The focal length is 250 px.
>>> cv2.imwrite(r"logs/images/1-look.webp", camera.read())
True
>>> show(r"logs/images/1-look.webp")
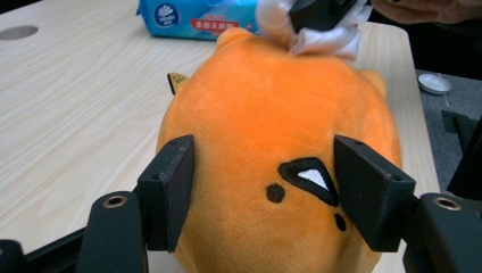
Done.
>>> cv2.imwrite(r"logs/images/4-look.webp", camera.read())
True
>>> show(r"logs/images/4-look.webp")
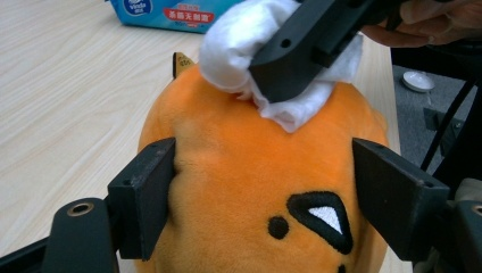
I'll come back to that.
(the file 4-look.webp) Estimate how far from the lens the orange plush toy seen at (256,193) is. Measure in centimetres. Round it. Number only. 7
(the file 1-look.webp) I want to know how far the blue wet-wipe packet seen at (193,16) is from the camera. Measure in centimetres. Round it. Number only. 31
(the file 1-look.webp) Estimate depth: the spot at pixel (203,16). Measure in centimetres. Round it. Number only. 30
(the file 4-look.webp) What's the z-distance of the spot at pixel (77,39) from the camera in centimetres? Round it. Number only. 29
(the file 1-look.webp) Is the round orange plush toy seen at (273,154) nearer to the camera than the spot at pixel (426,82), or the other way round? round orange plush toy seen at (273,154)
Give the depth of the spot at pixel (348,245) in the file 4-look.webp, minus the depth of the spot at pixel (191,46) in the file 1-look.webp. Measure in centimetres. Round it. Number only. -25
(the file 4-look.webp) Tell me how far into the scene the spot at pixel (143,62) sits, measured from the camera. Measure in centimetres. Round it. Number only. 26
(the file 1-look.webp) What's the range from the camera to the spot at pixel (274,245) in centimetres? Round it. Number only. 8
